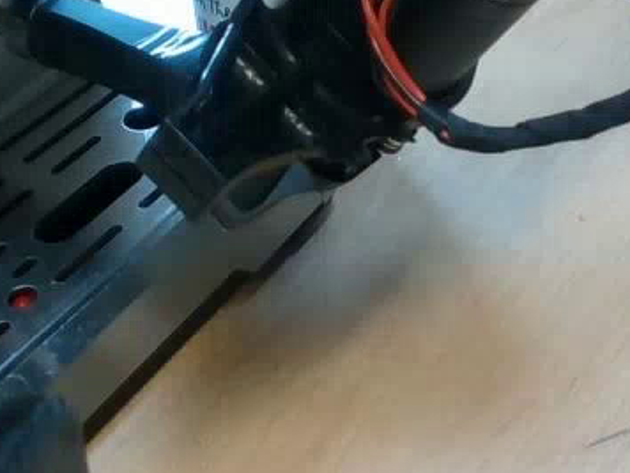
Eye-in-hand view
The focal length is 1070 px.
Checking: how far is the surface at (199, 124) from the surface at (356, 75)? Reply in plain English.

Looks like 5.1 centimetres.

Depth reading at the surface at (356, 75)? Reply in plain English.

Its depth is about 30.5 centimetres.

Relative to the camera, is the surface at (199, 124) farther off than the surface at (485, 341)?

no

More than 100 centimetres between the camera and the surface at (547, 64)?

no

